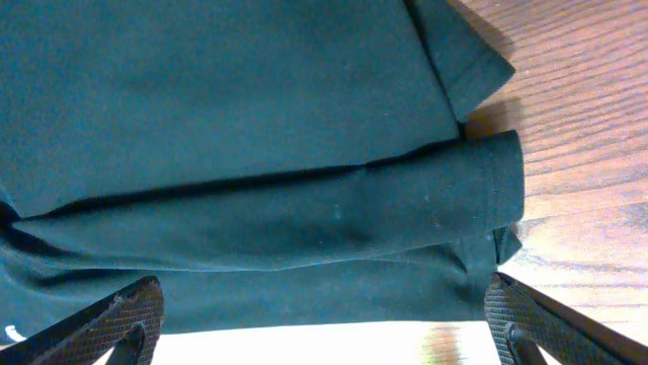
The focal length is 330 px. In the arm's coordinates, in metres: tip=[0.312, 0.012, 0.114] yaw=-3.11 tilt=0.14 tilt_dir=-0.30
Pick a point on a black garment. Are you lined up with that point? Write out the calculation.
Black garment: at (215, 131)
Going straight down, the gripper lands at: (347, 166)
Gap right in the image ≈ -0.086 m
Gap up in the image ≈ 0.019 m
Image right, in the arm's axes = (cos(yaw), sin(yaw)) = (cos(-3.11), sin(-3.11)) = (-1.000, -0.032)
Image up, in the arm's axes = (-sin(yaw), cos(yaw)) = (0.032, -1.000)
Move = gap right · image right + gap up · image up = -0.086 · (-1.000, -0.032) + 0.019 · (0.032, -1.000) = (0.087, -0.016) m
Goal = tip + move = (0.312, 0.012) + (0.087, -0.016) = (0.399, -0.004) m
Distance to move = √(0.087² + (-0.016)²) = 0.088 m
Lined up (within 0.02 m)? 0.088 ≥ 0.02, so no
